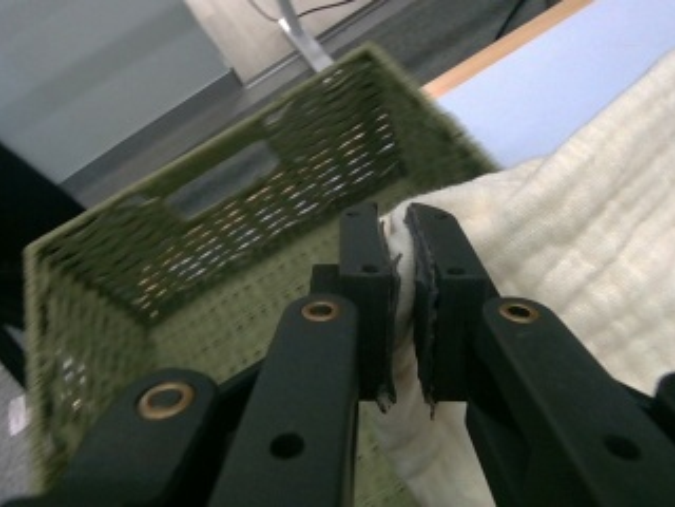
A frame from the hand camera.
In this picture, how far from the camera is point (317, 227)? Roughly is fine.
15 inches.

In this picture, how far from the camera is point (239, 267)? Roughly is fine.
15 inches.

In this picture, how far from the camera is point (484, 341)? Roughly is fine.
3 inches.

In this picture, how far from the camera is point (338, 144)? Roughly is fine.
13 inches.

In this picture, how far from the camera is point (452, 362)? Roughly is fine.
3 inches.

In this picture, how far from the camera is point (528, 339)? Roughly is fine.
3 inches.

